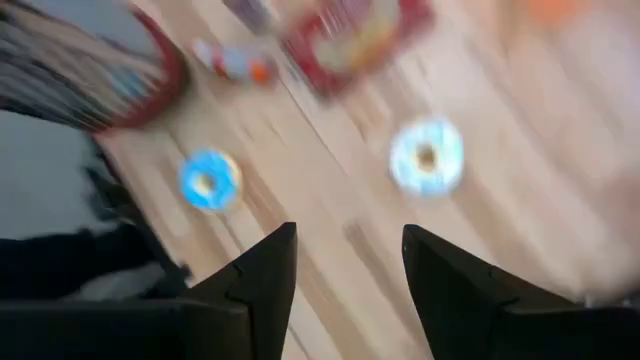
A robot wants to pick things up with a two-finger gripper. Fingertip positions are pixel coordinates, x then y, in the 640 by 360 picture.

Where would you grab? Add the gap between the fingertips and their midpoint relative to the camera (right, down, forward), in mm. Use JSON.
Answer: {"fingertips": [[216, 147], [219, 214]], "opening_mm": 90, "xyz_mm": [-138, 0, 437]}

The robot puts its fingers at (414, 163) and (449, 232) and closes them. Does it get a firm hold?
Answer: No

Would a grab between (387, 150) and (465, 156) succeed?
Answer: Yes

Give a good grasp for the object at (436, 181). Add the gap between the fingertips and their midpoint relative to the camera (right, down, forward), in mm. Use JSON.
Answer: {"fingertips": [[409, 124], [440, 194]], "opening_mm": 90, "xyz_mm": [122, -25, 380]}

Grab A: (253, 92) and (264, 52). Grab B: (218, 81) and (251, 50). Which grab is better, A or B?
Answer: A

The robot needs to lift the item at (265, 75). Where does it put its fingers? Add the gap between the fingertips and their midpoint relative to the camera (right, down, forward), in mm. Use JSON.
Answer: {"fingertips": [[228, 86], [239, 45]], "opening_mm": 54, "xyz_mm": [-114, -151, 426]}

